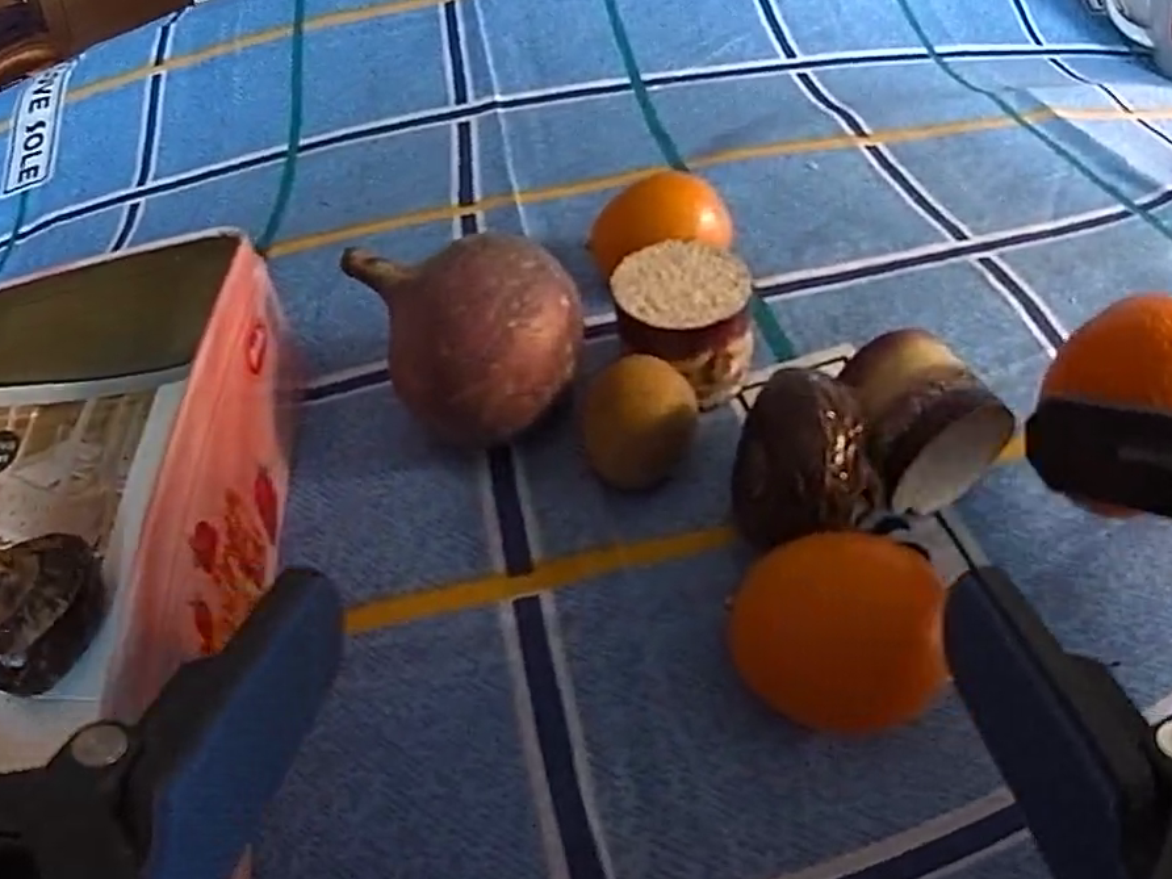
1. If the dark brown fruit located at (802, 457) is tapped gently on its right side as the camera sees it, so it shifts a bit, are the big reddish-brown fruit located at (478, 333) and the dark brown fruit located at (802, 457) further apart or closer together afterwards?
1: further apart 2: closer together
2: closer together
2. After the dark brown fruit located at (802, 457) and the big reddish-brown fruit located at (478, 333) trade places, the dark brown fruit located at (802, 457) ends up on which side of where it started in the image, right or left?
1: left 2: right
1: left
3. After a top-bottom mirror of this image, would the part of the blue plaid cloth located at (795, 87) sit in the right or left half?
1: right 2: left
1: right
